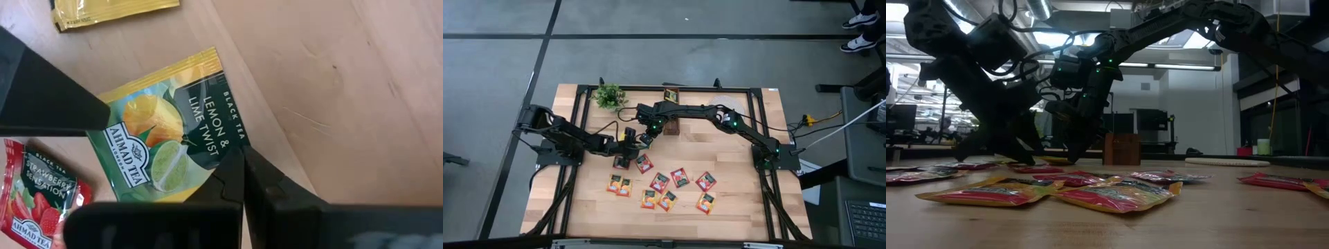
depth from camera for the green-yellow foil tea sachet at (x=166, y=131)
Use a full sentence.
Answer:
The camera sees the green-yellow foil tea sachet at (x=166, y=131) at a depth of 10.7 cm.
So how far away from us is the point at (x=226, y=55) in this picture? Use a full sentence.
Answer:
Looking through the camera, the point at (x=226, y=55) is about 10.3 cm away.
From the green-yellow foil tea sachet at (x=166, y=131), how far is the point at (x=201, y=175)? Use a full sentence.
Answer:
The green-yellow foil tea sachet at (x=166, y=131) and the point at (x=201, y=175) sit about 2.7 cm from each other.
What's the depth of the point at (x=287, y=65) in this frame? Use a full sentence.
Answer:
From the lens, the point at (x=287, y=65) is about 9.7 cm away.
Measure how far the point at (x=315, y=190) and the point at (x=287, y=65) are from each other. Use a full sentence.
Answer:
A string stretched from the point at (x=315, y=190) to the point at (x=287, y=65) would measure 5.8 cm.
